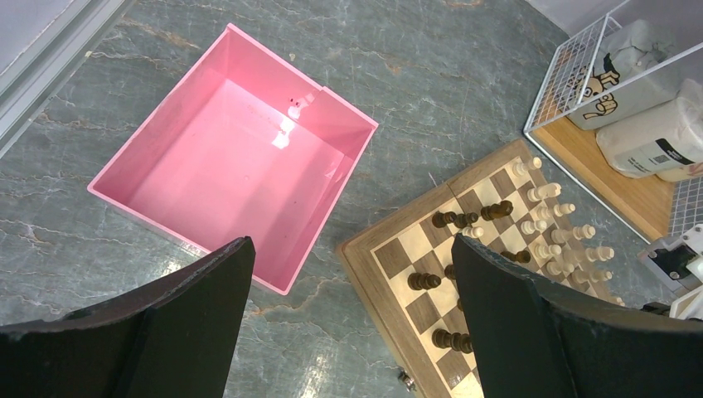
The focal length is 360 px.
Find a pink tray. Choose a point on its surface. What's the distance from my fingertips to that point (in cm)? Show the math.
Where the fingertips would meet: pixel (352, 244), depth: about 14.9 cm
Pink tray: pixel (230, 169), depth: about 33.3 cm
Ahead = object depth - fingertip depth = 33.3 - 14.9 = 18.4 cm
Right of the fingertips: about -11.6 cm
Down from the fingertips: about -4.7 cm
Distance = sqrt(ahead^2 + right^2 + down^2) = sqrt(18.4^2 + (-11.6)^2 + (-4.7)^2) = 22.3 cm
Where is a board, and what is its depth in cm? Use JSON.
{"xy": [401, 248], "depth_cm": 35.7}
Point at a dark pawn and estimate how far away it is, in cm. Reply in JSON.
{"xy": [420, 281], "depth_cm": 33.3}
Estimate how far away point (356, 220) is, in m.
0.37
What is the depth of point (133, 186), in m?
0.29
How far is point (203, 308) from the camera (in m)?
0.10
